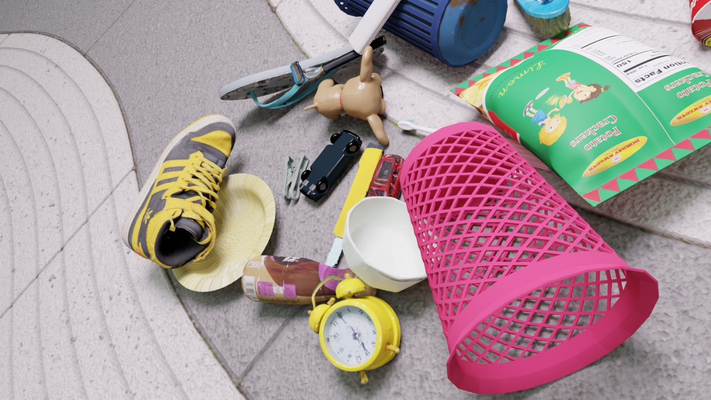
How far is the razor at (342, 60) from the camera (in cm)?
73.7
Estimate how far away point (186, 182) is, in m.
0.679
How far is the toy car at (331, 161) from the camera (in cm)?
72.0
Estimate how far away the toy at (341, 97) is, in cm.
72.8
